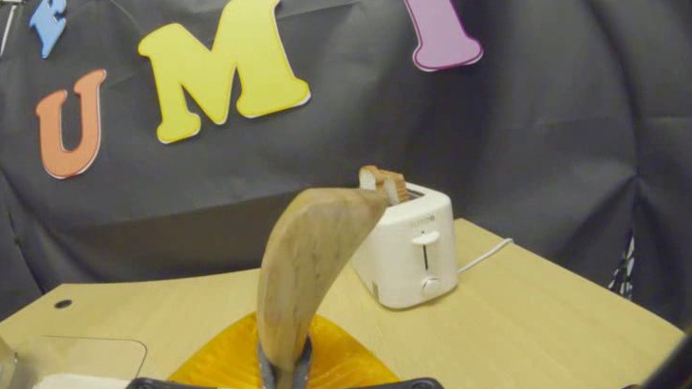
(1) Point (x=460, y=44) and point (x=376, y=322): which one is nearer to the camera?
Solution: point (x=376, y=322)
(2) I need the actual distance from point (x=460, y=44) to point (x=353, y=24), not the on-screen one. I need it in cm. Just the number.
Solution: 21.8
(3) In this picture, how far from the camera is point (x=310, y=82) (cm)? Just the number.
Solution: 56.0
